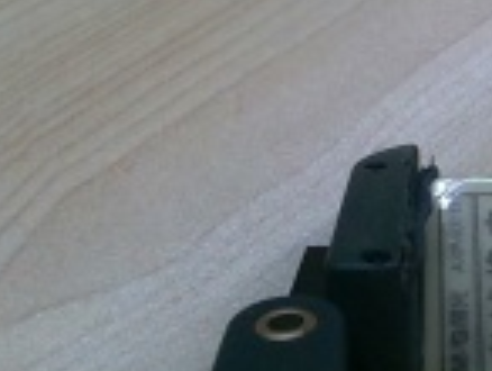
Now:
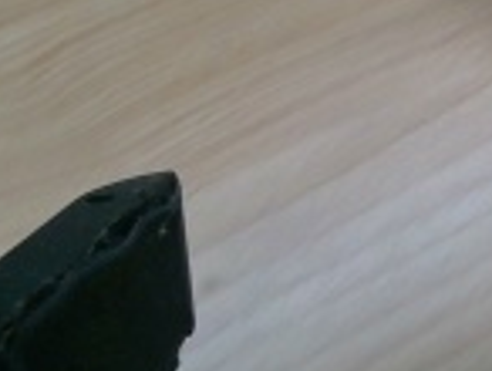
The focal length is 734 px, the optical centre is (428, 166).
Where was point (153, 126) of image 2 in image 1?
out of view
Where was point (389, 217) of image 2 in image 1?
out of view
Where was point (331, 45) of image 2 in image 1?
out of view
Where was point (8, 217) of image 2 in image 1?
out of view
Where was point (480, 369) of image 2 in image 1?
out of view
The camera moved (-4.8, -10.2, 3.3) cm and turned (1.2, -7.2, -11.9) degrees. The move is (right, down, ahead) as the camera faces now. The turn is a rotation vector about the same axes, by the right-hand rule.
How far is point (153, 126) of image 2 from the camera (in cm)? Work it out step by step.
Match in image 1: out of view, so can't triangulate
Depth by eye ≈ 15.6 cm
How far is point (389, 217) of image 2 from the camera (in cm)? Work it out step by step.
Match in image 1: out of view, so can't triangulate
Depth by eye ≈ 14.7 cm
